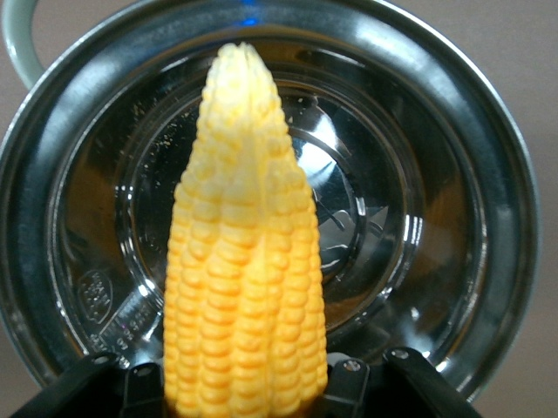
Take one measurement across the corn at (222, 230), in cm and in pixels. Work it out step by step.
Real span ≈ 3.9 cm
Edges: (171, 230), (317, 230)
Span in pixels = 317 - 171 = 146 px
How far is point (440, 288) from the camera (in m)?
0.200
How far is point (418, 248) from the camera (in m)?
0.229
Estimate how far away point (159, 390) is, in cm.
9.9
